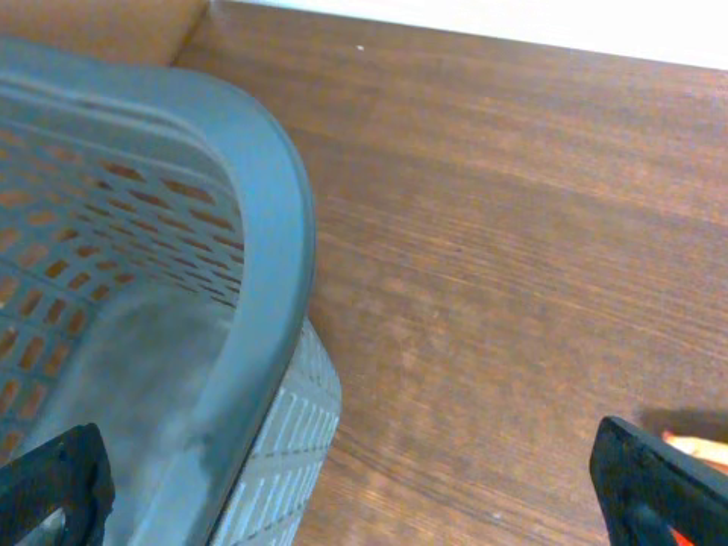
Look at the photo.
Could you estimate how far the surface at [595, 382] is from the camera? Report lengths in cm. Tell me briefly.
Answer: I'd estimate 35.9 centimeters.
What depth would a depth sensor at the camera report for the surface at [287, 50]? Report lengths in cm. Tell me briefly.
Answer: Roughly 53.5 centimeters.
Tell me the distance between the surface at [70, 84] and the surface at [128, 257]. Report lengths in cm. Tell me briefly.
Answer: It's about 21.7 centimeters.
